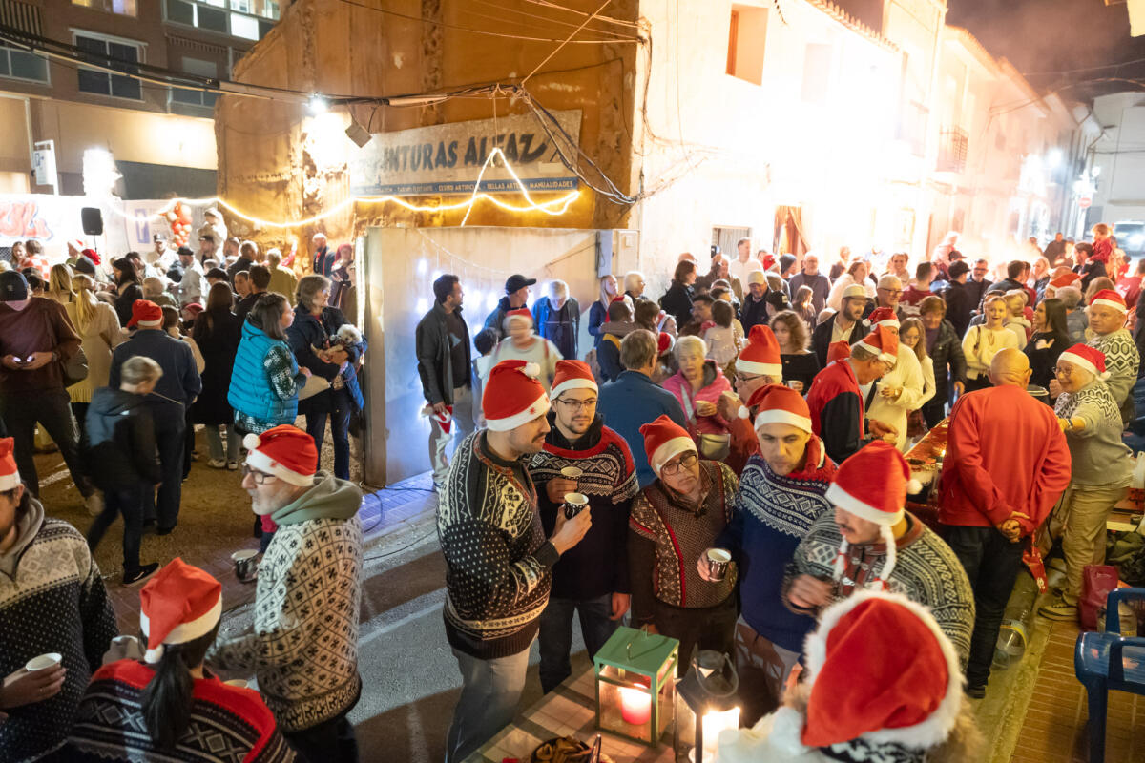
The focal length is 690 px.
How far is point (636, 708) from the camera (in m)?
2.516
